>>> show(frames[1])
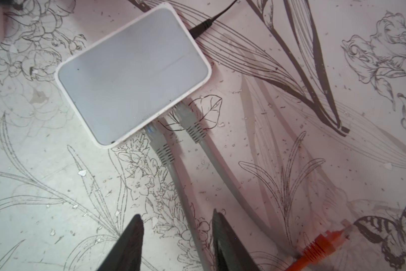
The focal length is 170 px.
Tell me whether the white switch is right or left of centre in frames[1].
left
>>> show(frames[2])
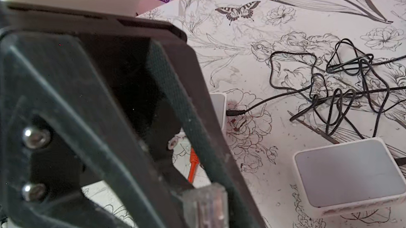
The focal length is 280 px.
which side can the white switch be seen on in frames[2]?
right
